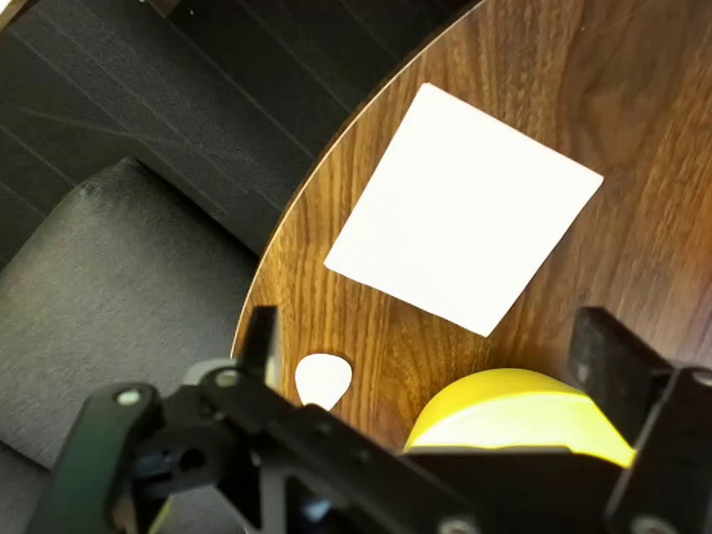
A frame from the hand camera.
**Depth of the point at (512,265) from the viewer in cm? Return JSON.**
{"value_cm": 34.8}

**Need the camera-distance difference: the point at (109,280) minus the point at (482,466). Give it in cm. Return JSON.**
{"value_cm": 95.6}

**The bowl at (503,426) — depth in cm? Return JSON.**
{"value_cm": 33.4}

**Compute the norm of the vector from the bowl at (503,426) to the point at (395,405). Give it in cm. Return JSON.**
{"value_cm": 8.6}

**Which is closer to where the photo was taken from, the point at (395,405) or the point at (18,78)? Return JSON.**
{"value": "point at (395,405)"}

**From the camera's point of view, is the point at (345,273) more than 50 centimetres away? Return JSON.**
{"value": false}

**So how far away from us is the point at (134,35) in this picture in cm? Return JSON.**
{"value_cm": 125.8}

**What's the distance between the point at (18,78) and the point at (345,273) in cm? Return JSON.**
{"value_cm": 133.5}

